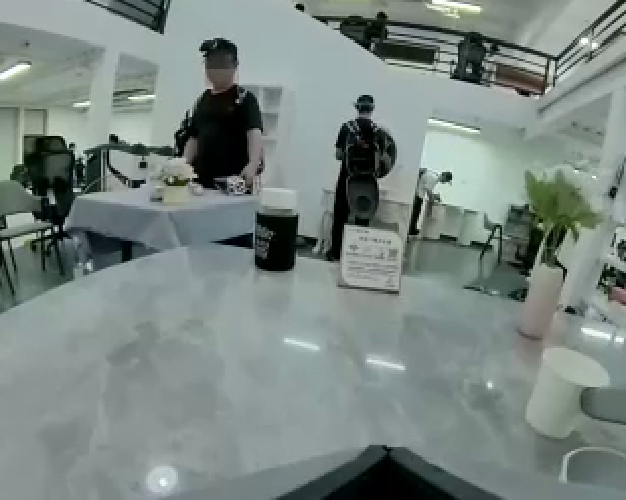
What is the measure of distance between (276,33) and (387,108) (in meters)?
1.664

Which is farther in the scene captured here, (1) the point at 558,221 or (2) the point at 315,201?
(2) the point at 315,201

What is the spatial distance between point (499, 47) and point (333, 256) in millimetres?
4446

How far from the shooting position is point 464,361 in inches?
13.48

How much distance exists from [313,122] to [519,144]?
3.468m

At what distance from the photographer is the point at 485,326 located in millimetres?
444

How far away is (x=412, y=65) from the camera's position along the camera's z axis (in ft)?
14.807

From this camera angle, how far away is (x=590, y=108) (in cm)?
253.5

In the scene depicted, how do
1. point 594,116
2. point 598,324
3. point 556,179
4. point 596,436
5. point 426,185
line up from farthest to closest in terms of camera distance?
1. point 426,185
2. point 594,116
3. point 598,324
4. point 556,179
5. point 596,436

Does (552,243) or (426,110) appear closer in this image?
(552,243)

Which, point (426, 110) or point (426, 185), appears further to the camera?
point (426, 185)

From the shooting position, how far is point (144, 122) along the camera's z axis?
4.363 metres

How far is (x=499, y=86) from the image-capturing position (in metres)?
4.125

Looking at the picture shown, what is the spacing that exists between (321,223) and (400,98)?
5.787 ft

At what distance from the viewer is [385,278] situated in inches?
22.17

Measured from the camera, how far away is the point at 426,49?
4450mm

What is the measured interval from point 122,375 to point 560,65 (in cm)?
592.9

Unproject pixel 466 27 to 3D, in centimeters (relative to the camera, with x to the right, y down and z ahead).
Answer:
(245.6, -408.8, 447.4)

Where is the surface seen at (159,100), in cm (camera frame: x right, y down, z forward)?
(-208.5, -199.5, 393.2)

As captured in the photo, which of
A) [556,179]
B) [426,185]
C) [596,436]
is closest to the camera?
[596,436]

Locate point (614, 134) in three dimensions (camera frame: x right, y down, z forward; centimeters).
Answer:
(259.8, -118.5, 188.3)

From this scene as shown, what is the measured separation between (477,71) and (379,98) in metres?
2.232

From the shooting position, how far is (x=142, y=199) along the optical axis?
1.355 metres
